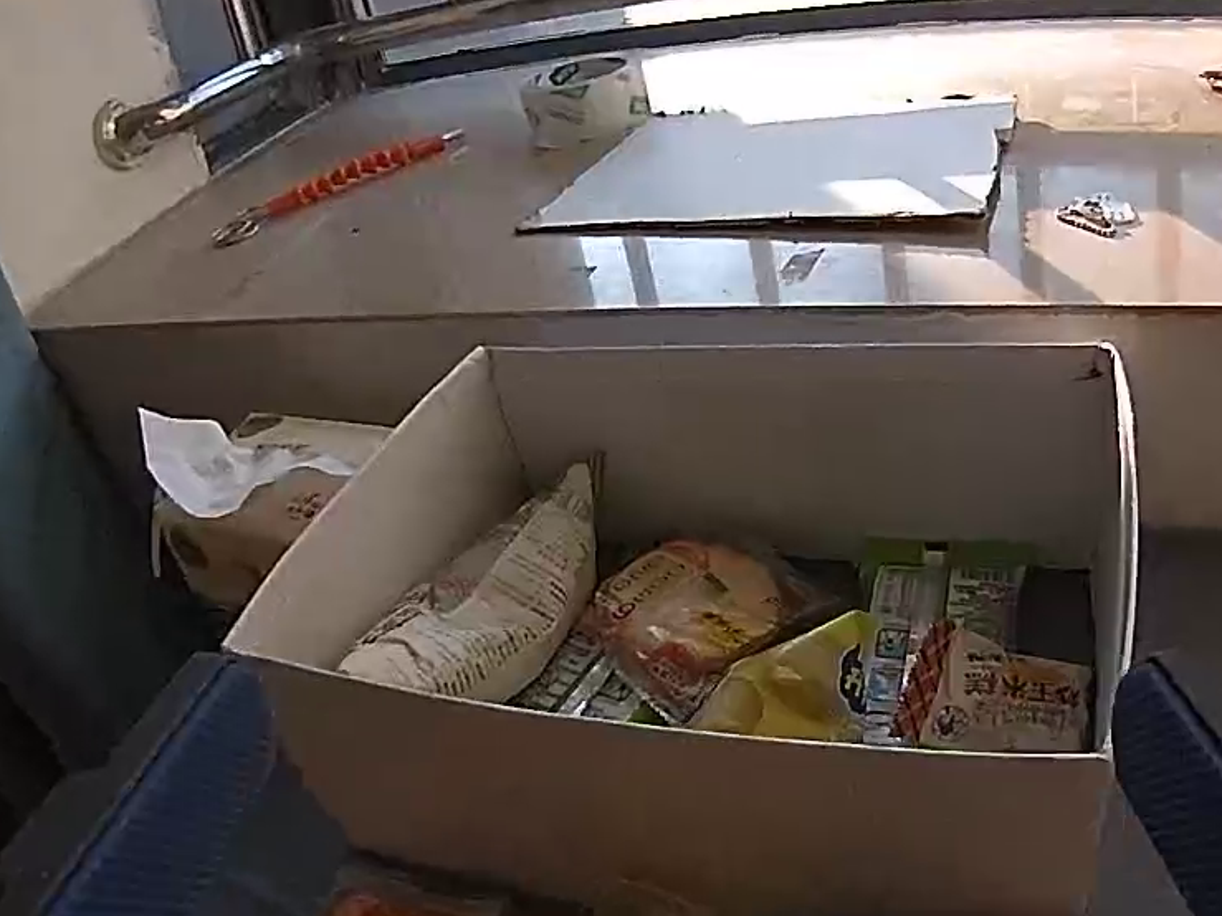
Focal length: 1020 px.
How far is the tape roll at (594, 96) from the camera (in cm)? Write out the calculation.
Actual span: about 9.1 cm
Edge pixels: (527, 112), (645, 88)
Span in pixels = sqrt((645 - 527)^2 + (112 - 88)^2) = 120 px
Distance = focal length * actual span / span in pixels = 1020 * 9.1 / 120 = 77.3 cm
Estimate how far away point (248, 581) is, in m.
0.48
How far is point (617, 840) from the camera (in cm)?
29.5
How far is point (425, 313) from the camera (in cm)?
53.2
